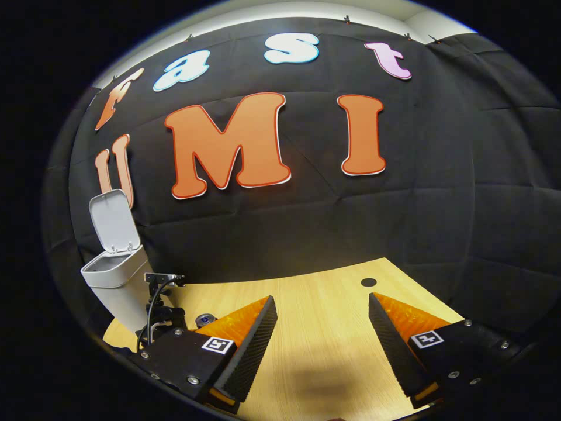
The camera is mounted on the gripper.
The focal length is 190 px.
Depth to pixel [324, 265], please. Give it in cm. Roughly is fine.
That's 67 centimeters.
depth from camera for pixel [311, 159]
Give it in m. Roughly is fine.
About 0.56 meters.
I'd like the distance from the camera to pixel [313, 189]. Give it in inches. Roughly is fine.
23 inches or so.
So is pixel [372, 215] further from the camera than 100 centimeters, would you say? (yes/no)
no
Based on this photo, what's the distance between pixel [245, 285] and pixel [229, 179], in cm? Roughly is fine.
Around 45 centimeters, point to point.
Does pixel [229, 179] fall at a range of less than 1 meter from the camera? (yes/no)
yes
